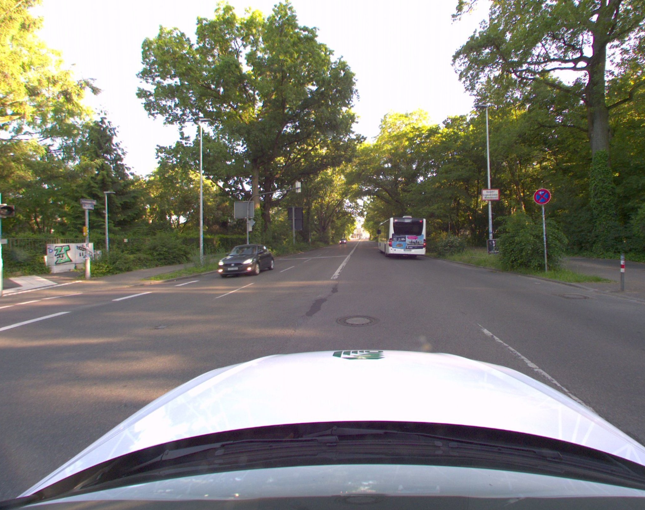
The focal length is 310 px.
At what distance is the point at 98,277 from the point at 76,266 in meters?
4.29

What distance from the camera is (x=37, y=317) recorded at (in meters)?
7.92

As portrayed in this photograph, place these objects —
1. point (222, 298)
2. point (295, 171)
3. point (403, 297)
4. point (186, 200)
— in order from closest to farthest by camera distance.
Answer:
1. point (403, 297)
2. point (222, 298)
3. point (295, 171)
4. point (186, 200)

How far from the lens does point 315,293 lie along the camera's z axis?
8.65m

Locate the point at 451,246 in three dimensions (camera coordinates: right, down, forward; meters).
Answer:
(9.08, -0.57, 20.80)

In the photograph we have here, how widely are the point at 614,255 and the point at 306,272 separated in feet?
50.5

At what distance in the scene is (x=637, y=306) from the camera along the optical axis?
5.88 m

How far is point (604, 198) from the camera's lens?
15.0 meters

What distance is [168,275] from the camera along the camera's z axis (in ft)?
52.6

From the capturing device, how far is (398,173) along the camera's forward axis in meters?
36.7

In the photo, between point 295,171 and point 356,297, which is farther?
point 295,171

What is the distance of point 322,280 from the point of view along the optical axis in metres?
11.2

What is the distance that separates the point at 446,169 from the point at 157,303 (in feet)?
84.2

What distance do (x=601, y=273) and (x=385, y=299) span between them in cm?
882

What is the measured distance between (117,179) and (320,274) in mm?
20779

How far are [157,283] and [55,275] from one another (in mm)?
6312

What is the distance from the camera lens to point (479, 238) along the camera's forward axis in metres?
36.5

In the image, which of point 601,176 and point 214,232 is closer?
point 601,176

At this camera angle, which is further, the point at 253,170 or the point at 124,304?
the point at 253,170

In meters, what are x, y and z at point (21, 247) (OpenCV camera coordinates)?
(-14.71, -0.42, 16.93)

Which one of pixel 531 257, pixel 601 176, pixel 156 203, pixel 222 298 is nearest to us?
pixel 222 298

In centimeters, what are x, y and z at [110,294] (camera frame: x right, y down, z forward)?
(-689, 124, 1106)

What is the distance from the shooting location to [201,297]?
31.0ft
